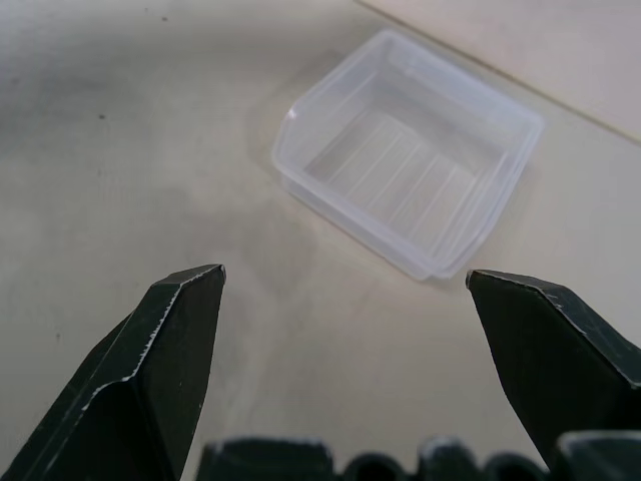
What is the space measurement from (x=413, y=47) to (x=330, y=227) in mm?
176

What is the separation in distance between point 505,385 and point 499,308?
1.7 centimetres

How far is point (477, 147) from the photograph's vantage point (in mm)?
252

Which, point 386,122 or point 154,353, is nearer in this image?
point 154,353

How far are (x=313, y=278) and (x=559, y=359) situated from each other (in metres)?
0.124

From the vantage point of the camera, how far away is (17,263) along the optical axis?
6.25 inches

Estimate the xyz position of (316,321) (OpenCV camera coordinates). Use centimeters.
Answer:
(0.0, 3.5, 17.3)

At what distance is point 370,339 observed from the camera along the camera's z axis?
0.172 meters

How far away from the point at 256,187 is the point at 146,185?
5.3cm

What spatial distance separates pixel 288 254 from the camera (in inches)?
7.42

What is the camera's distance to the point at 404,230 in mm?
208

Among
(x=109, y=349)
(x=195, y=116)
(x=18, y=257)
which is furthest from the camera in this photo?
(x=195, y=116)

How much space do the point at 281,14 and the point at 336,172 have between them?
5.64 inches

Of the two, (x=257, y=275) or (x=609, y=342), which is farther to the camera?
(x=257, y=275)

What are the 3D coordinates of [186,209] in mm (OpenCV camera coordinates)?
(-61, -15, 188)

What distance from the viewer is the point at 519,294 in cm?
8.0

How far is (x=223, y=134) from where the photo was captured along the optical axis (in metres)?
0.216

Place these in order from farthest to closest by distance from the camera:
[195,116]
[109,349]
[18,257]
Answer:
[195,116], [18,257], [109,349]

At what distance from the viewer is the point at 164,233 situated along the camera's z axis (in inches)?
7.07

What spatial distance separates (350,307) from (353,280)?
0.014 metres

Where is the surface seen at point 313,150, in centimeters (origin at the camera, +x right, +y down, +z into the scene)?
(-0.1, -5.0, 22.3)

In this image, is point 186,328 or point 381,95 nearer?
point 186,328

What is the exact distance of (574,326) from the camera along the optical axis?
6.6 cm
